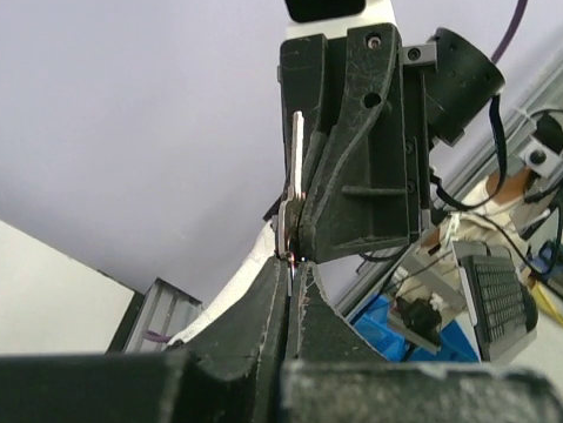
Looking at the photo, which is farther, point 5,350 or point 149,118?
point 149,118

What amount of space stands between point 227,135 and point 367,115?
549 mm

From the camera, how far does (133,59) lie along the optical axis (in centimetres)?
66.9

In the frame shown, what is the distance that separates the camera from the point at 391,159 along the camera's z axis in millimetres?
206

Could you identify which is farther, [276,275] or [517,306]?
[517,306]

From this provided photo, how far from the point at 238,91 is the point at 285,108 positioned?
504 millimetres

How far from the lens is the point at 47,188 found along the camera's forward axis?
745 millimetres

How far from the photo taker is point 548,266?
262.6 centimetres

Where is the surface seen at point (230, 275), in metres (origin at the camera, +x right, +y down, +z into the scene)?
(-0.088, 0.113, 0.822)

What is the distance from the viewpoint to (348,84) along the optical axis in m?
0.198

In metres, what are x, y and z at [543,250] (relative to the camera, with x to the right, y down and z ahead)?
(1.628, 0.245, 2.760)

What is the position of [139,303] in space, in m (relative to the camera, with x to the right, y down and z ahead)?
(-0.230, 0.150, 0.764)

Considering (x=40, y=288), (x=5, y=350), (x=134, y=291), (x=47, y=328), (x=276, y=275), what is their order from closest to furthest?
(x=276, y=275) → (x=5, y=350) → (x=47, y=328) → (x=40, y=288) → (x=134, y=291)

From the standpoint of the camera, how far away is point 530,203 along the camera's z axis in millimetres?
594

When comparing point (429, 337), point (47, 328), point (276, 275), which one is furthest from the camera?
point (429, 337)

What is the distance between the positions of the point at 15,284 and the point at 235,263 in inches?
12.90

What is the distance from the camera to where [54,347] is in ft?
1.975

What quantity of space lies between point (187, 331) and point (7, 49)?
1.552 feet

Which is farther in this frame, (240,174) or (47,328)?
(240,174)

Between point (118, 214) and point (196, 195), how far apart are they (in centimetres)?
13.3

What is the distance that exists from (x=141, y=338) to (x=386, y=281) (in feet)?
1.318

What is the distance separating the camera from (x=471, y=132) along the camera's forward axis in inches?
27.80

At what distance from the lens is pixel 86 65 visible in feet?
2.203
